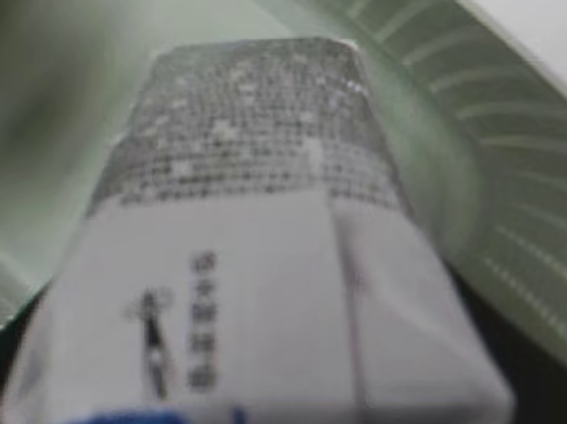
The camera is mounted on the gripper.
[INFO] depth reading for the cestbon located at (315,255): not found
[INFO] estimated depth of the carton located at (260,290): 6.8cm
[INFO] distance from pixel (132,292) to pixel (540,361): 4.1cm
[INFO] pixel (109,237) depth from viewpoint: 8.0cm
